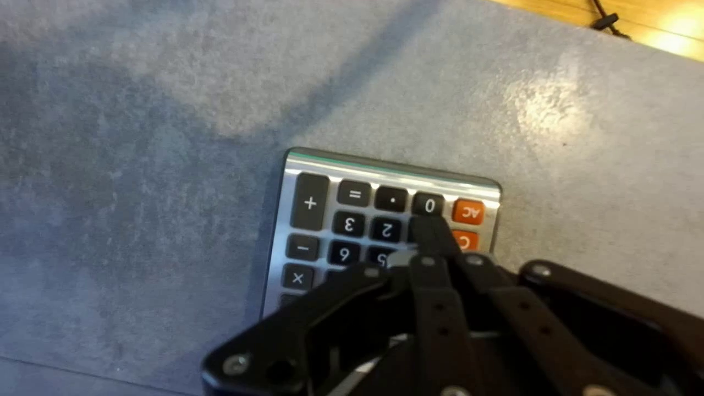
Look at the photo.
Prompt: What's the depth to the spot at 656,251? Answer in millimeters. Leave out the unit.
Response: 206

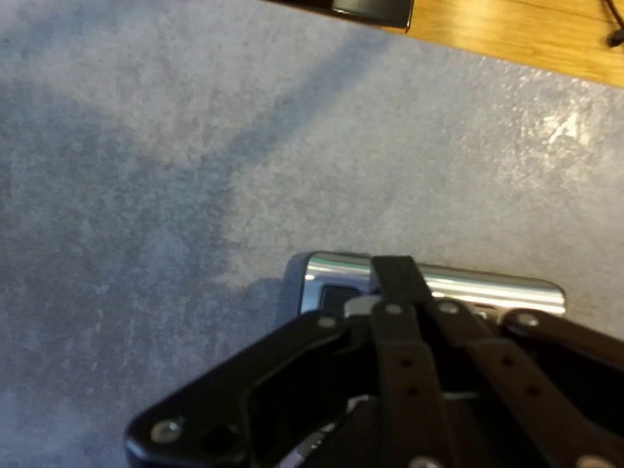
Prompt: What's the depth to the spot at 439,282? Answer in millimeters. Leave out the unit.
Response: 182

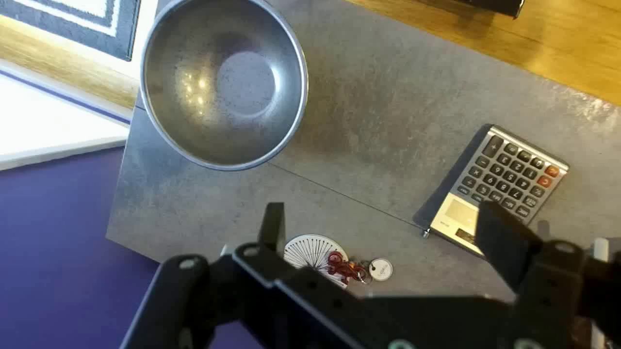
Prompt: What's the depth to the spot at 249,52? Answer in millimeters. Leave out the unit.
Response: 451

